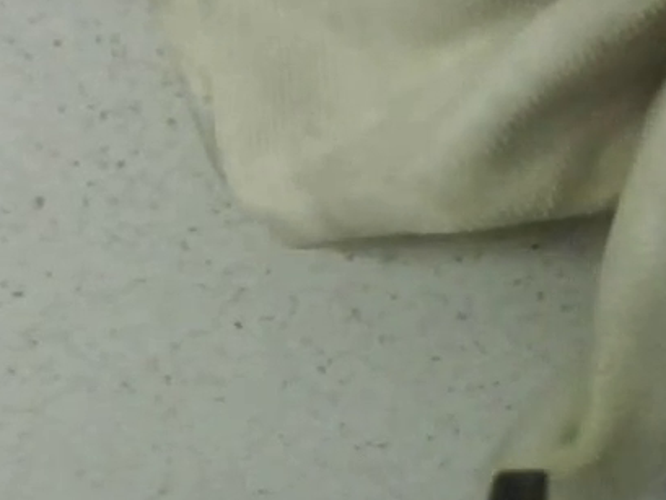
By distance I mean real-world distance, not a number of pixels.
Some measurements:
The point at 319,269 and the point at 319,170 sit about 28 mm from each other.
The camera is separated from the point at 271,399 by 336 mm.
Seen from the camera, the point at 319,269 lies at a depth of 316 mm.
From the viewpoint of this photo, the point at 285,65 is 292 mm away.
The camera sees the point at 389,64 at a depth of 288 mm.
